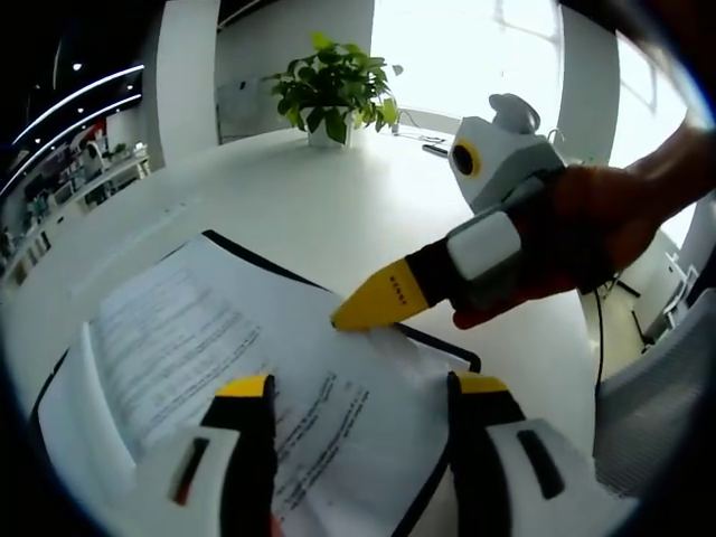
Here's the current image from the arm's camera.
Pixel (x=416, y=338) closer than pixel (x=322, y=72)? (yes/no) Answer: Yes.
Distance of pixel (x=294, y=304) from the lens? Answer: The camera is 16.2 cm from pixel (x=294, y=304).
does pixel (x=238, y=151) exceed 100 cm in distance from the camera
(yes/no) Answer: No.
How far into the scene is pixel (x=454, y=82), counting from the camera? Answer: About 145.9 cm from the camera.
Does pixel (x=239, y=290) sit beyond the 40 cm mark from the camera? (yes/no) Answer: No.
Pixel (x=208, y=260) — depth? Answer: Looks like 19.9 cm.
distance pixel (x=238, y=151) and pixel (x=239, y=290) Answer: approx 68.8 cm
